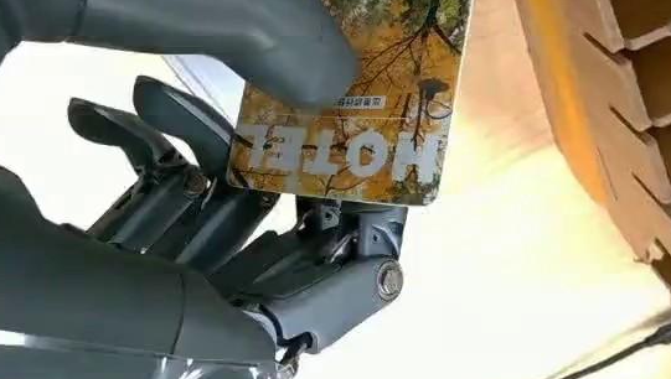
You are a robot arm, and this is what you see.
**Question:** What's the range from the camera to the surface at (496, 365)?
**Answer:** Depth: 396 millimetres.

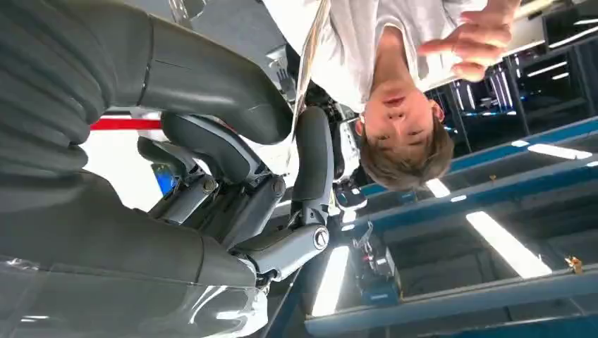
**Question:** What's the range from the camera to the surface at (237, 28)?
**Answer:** Depth: 2603 millimetres.

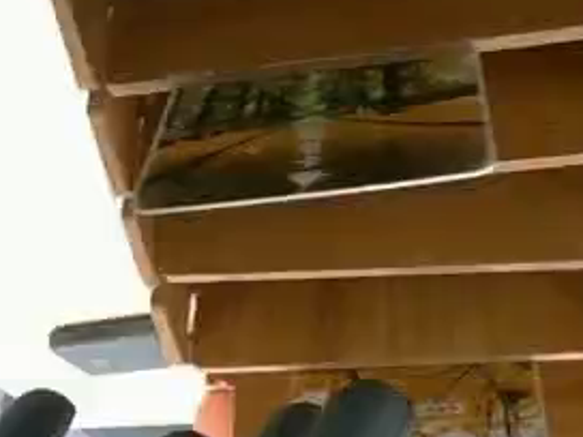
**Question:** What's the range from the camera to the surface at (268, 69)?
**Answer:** Depth: 168 millimetres.

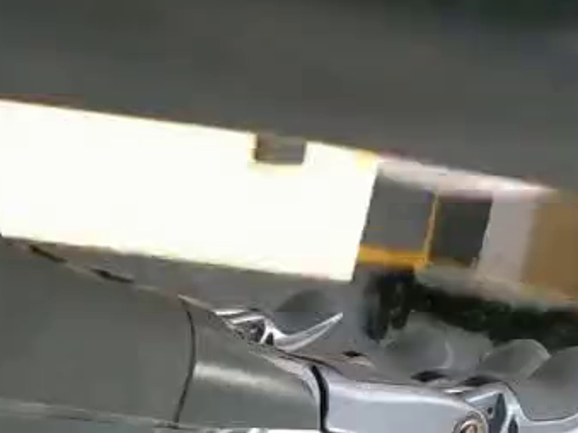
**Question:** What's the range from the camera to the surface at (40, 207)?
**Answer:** Depth: 435 millimetres.

